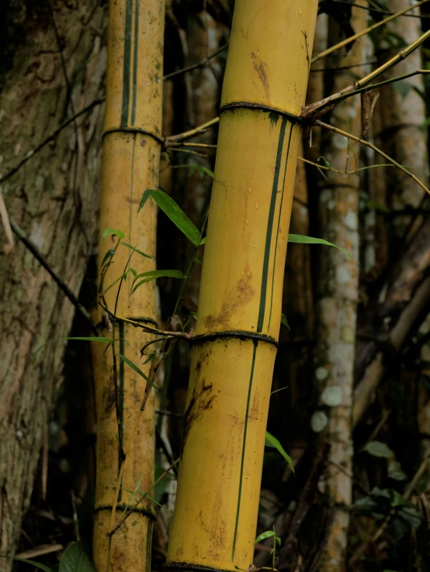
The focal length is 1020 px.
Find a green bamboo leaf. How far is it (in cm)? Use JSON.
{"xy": [72, 338], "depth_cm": 121.7}
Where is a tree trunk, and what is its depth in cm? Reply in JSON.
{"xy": [338, 301], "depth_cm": 234.9}
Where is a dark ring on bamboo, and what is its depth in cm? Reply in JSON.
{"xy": [234, 335], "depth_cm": 117.5}
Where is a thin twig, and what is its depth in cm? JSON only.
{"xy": [145, 326], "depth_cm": 122.1}
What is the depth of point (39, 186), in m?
2.069
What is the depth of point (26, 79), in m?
2.120
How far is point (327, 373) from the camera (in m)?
2.273
